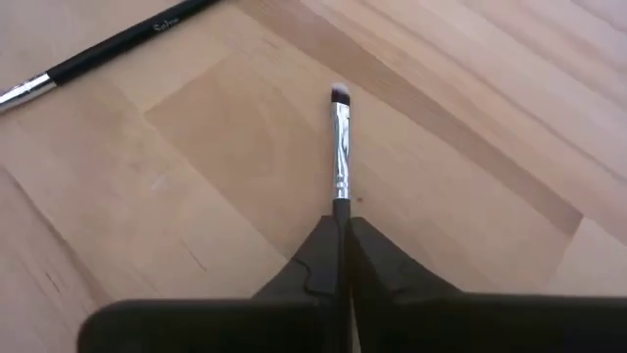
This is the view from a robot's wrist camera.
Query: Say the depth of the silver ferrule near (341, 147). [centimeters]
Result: ~11.2cm
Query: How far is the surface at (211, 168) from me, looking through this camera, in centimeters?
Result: ~10.3cm
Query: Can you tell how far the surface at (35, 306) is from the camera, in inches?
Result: ~3.3in
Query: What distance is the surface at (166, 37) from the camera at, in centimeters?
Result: ~11.7cm
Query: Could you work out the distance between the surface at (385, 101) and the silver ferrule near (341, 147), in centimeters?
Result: ~2.7cm
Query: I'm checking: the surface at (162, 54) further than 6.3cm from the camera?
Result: yep
